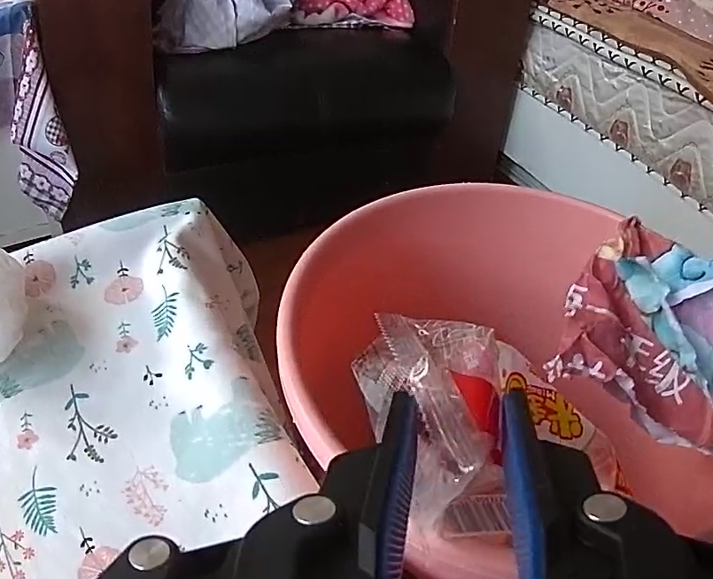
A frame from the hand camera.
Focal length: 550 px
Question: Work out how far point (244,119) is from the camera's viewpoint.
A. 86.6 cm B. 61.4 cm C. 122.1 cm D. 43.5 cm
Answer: A

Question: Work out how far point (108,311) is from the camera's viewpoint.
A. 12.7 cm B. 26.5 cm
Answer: B

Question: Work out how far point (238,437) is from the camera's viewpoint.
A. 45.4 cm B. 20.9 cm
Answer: B

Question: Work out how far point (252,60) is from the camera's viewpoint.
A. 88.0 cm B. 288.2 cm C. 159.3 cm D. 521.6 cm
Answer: A

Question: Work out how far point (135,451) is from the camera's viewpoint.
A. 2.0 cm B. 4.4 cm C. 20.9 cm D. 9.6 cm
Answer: C

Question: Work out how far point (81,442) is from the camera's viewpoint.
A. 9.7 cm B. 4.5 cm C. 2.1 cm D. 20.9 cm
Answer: D

